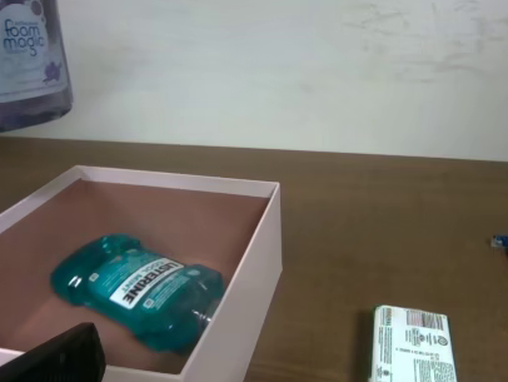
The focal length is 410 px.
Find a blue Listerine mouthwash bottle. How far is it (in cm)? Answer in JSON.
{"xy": [157, 293], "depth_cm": 30.2}
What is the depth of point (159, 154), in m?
0.626
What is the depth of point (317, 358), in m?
0.298
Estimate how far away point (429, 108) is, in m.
0.588
